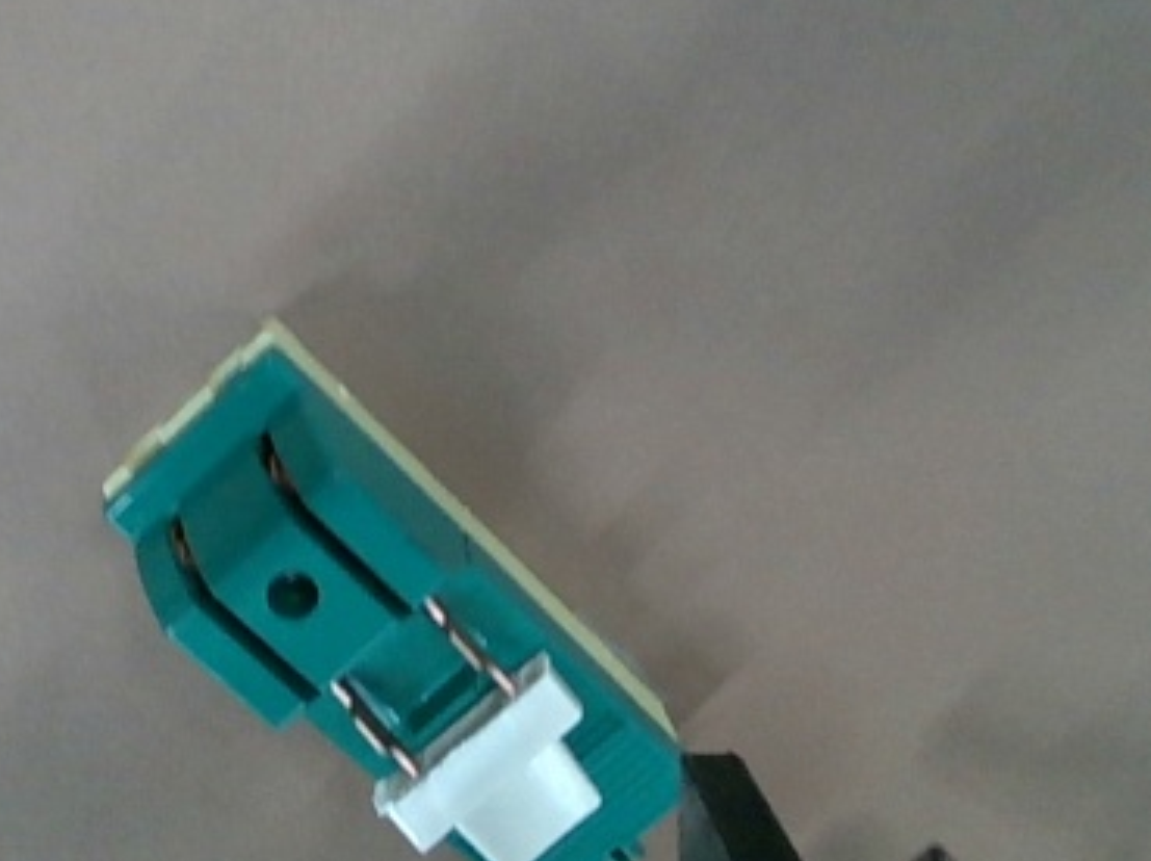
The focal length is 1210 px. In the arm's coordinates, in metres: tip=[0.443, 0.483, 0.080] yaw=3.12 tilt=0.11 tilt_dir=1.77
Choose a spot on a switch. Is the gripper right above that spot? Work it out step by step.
Switch: at (338, 553)
Where the gripper would land: (333, 653)
Offset right in the image ≈ 0.001 m
Offset up in the image ≈ 0.017 m
Image right, in the arm's axes = (cos(yaw), sin(yaw)) = (cos(3.12), sin(3.12)) = (-1.000, 0.022)
Image up, in the arm's axes = (-sin(yaw), cos(yaw)) = (-0.022, -1.000)
Move = offset right × image right + offset up × image up = 0.001 × (-1.000, 0.022) + 0.017 × (-0.022, -1.000) = (-0.001, -0.017) m
New position = tip + move = (0.443, 0.483) + (-0.001, -0.017) = (0.442, 0.466) m
Length of the move = √((-0.001)² + (-0.017)²) = 0.017 m
Lined up (within 0.02 m)? 0.017 < 0.02, so yes
